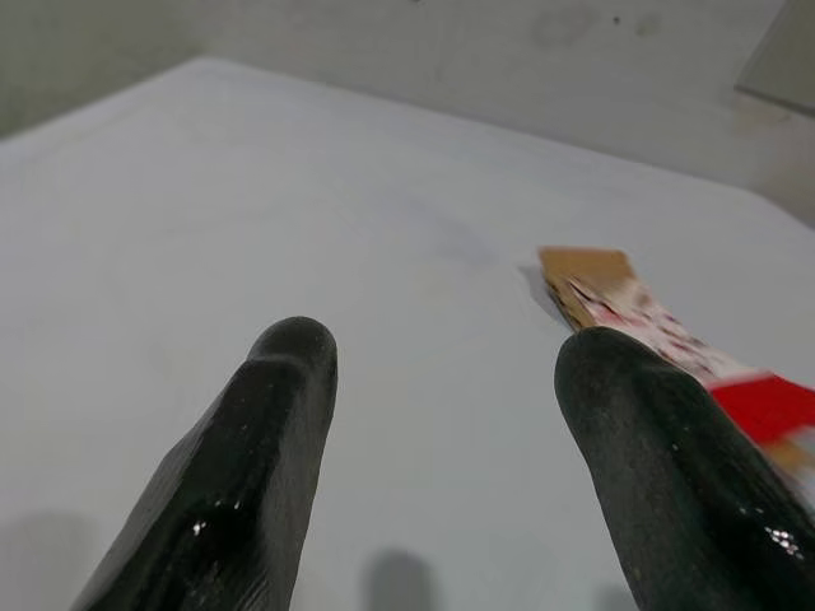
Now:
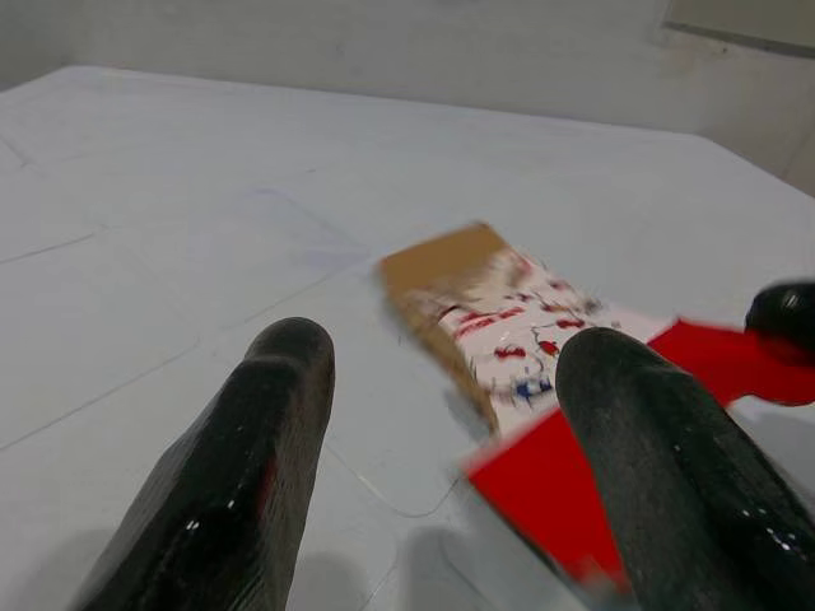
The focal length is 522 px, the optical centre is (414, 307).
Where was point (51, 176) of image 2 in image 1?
[234, 160]
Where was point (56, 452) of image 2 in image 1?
hidden
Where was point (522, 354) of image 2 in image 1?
hidden
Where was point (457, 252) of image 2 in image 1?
[592, 271]
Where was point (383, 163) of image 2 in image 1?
[495, 184]
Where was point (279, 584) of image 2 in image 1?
on the gripper
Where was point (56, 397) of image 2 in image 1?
hidden
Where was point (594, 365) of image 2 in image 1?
on the gripper
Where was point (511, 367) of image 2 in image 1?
hidden
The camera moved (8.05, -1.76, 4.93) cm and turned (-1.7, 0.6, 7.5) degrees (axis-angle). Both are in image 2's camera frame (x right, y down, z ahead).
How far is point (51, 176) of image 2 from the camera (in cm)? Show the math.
Same point in image 1: (234, 160)
Lens distortion: small
With the camera's turn undone = (234, 160) rotated by (1.7, -0.6, -7.5) degrees = (207, 168)
Shift in x = 207 - 51 = 156 px
Pixels from centre = 207 - 414 = -207 px
Depth = (focal length · move right - pixels from centre · move ahead) / shift = (522 · 8.05 - (-207) · 4.93) / 156 = (4202.1 - (-1020.51)) / 156 = 5222.61 / 156 = 33.5 cm
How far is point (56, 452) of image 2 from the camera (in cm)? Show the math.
Same point in image 1: hidden, so can't triangulate
Depth ≈ 16.1 cm
